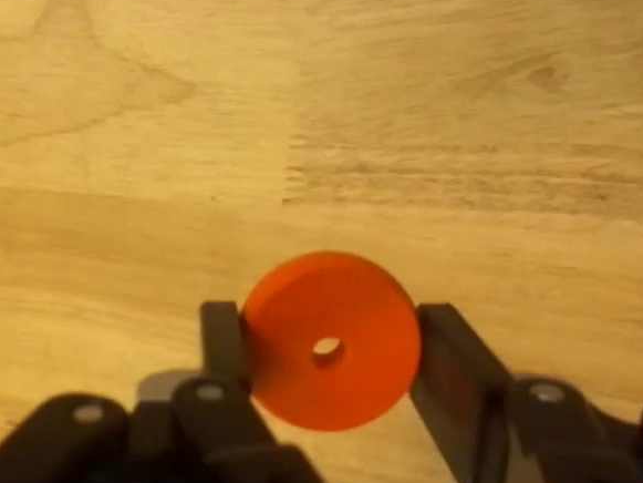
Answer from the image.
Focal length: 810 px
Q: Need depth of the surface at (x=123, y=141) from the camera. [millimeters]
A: 270 millimeters
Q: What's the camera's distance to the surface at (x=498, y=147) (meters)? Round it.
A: 0.24 meters
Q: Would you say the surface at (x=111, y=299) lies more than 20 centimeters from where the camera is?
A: yes
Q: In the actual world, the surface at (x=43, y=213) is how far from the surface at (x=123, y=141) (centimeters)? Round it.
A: 4 centimeters
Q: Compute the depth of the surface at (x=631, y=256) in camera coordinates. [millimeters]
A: 235 millimeters
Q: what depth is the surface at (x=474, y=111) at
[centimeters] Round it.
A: 24 centimeters
